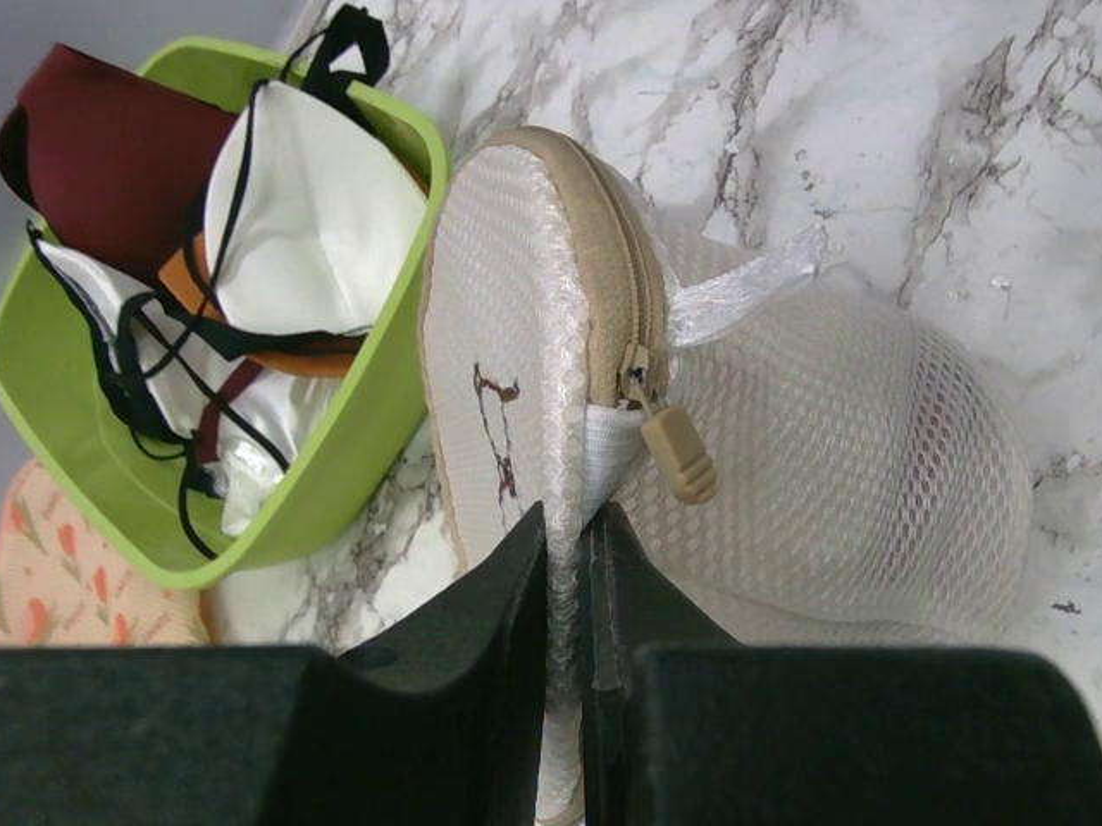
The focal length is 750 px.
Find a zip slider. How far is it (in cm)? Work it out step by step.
Pixel: (668, 431)
Edges: (627, 348), (704, 502)
Apparent span = sqrt((704 - 627)**2 + (502 - 348)**2) = 172 px
True span ~ 2.9 cm
Distance from the camera = focal length * true span / apparent span = 750 * 2.9 / 172 = 12.6 cm
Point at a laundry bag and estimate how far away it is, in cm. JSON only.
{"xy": [663, 374], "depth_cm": 12.5}
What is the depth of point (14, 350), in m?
0.51
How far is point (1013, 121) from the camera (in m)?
0.32
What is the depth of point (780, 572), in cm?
17.5
